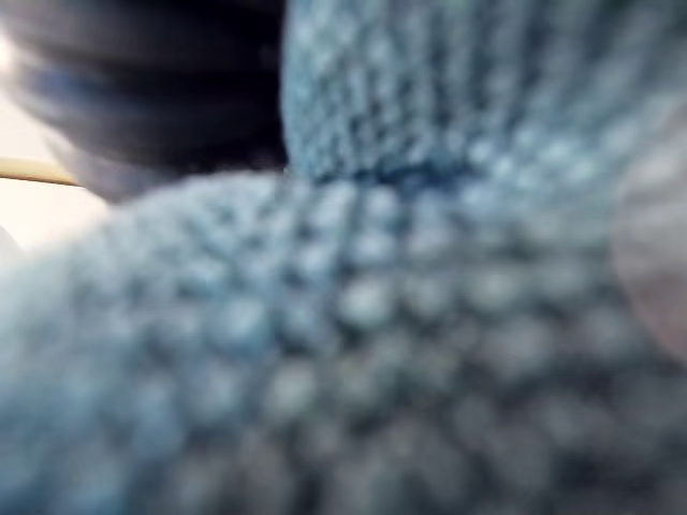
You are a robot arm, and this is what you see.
<question>Point [459, 76] is how far from the camera?</question>
<answer>~4.5 cm.</answer>
<question>how far away is the blue cushion near [377, 300] from point [532, 47]</question>
<answer>~3.7 cm.</answer>
<question>please estimate depth for point [471, 453]</question>
<answer>~3.0 cm.</answer>
<question>I'd like to know the distance between point [553, 129] and point [189, 412].</question>
<answer>~6.5 cm.</answer>
<question>i need the depth for the blue cushion near [377, 300]</question>
<answer>~3.9 cm.</answer>
<question>Please give distance of point [132, 327] from point [309, 485].</question>
<answer>~3.0 cm.</answer>
<question>How far is point [532, 47] from where the picture was taken?</question>
<answer>~4.0 cm.</answer>
